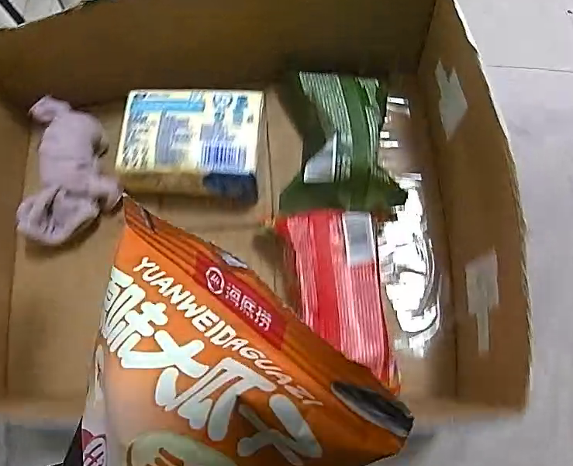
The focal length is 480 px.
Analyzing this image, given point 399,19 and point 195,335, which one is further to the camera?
point 399,19

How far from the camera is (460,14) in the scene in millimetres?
241

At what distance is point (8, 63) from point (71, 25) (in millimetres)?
66

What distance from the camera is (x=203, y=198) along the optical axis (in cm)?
33.3

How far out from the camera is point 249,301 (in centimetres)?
8.0

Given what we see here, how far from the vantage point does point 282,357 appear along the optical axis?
2.71 inches

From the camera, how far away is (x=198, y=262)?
0.088 metres

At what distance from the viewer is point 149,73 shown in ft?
1.095

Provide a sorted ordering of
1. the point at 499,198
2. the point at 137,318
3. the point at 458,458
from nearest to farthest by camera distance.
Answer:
the point at 137,318 → the point at 499,198 → the point at 458,458

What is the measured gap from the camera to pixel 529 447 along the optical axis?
273mm

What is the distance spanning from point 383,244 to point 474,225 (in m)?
0.069

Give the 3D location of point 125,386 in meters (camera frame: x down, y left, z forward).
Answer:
(0.026, 0.026, 0.074)

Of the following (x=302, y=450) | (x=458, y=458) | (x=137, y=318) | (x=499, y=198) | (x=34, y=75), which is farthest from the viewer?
(x=34, y=75)

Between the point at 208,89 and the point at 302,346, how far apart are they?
1.055 ft

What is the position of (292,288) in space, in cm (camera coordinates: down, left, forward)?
(3.3, -0.4, 28.8)

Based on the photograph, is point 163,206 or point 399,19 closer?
point 399,19

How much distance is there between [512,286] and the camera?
0.700 feet

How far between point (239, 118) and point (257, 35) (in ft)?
0.210

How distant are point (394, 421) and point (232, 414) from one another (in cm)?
2.4

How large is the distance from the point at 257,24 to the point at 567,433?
345 mm

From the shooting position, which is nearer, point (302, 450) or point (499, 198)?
point (302, 450)

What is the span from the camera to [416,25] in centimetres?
29.6

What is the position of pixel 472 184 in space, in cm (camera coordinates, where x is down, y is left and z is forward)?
(-3.0, -10.9, 26.3)
